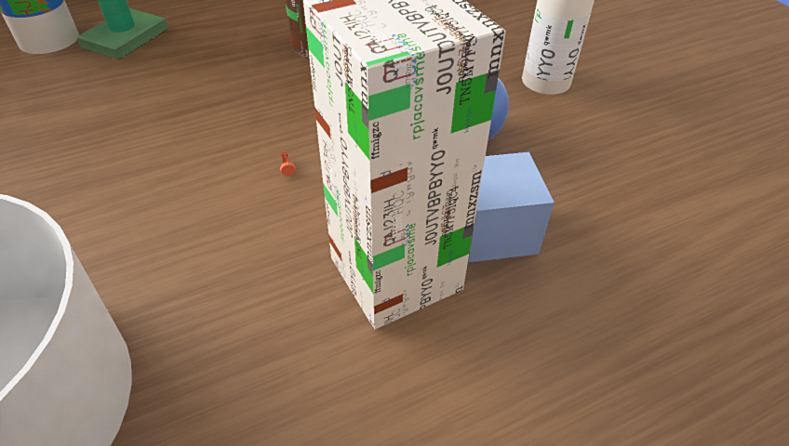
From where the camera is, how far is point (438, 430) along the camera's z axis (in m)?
0.319

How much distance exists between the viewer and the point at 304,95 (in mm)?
545

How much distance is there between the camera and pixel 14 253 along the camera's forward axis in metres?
0.343

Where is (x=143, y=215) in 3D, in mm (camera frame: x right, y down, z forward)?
(-192, -6, 432)

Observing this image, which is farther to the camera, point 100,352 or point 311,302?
point 311,302

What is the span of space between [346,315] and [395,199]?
0.116 meters

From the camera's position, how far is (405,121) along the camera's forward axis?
10.03 inches

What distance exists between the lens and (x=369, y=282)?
33.3cm

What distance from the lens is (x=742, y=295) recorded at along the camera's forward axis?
0.386 m

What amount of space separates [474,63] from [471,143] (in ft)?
0.155

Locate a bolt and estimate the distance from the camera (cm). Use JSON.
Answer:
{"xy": [287, 165], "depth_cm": 45.7}

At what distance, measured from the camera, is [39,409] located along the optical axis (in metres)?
0.251

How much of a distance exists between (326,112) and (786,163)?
415 mm

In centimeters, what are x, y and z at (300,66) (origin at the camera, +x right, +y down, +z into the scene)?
(-9.7, -16.1, 58.0)

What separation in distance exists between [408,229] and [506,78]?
31.7 cm

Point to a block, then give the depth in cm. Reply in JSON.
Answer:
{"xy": [510, 209], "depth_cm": 37.0}

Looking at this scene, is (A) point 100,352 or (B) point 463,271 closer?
(A) point 100,352

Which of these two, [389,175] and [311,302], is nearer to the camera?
[389,175]

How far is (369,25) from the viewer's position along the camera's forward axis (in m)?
0.249
